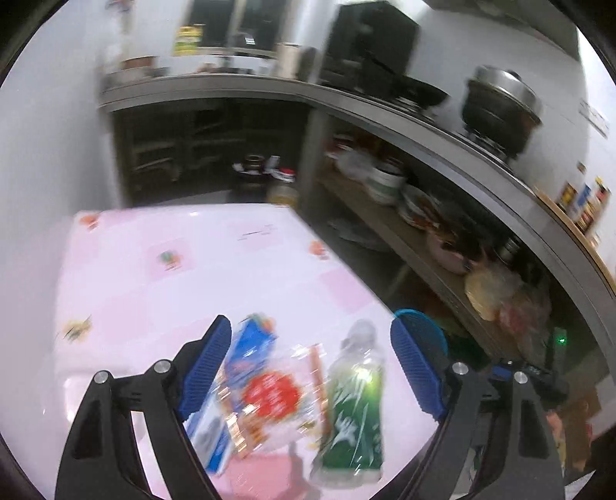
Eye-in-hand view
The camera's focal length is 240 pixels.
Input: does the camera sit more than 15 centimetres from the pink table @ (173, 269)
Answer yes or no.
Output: Yes
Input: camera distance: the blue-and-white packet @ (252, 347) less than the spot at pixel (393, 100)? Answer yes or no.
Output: Yes
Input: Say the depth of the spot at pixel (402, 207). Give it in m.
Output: 0.88 metres
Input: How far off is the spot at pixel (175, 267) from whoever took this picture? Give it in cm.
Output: 37 centimetres
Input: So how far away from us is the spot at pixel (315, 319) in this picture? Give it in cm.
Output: 36 centimetres
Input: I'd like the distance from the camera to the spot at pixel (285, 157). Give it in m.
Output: 1.30 metres
